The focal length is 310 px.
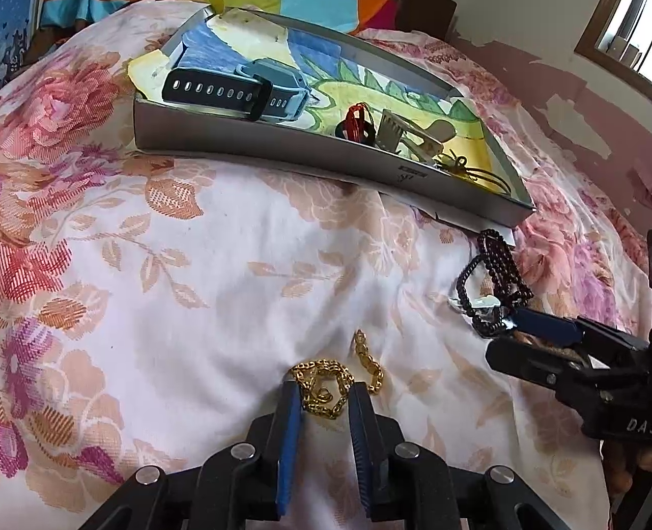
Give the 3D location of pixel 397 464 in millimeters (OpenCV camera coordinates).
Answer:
(19, 50, 67)

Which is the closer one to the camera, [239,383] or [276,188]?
[239,383]

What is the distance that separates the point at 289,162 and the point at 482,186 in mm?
149

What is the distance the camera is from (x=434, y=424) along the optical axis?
117 mm

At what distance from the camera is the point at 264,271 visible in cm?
14.3

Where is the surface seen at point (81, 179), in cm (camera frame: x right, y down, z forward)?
(-13.3, -5.4, 13.0)

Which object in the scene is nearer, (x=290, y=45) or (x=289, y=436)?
(x=289, y=436)

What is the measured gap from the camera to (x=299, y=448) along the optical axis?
0.10 meters

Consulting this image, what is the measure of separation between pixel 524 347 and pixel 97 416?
181 mm

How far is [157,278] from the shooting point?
0.12 meters

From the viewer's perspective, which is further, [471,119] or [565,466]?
[471,119]

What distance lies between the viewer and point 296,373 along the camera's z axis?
0.373 ft

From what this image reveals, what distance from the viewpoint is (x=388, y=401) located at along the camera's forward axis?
0.12 meters

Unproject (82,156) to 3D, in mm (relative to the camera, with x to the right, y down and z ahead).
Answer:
(-153, -78, 148)

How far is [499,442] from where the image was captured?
10.4 cm

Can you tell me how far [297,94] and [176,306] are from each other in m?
0.14

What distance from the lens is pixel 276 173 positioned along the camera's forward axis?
0.18 meters

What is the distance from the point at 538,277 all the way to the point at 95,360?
1.021 ft

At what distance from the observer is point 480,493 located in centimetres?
5.6

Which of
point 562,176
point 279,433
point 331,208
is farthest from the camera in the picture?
point 562,176

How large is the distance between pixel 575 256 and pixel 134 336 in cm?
41.4

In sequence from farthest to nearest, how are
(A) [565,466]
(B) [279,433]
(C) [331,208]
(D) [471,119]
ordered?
(D) [471,119] > (C) [331,208] > (A) [565,466] > (B) [279,433]

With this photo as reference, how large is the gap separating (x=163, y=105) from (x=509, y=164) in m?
0.34
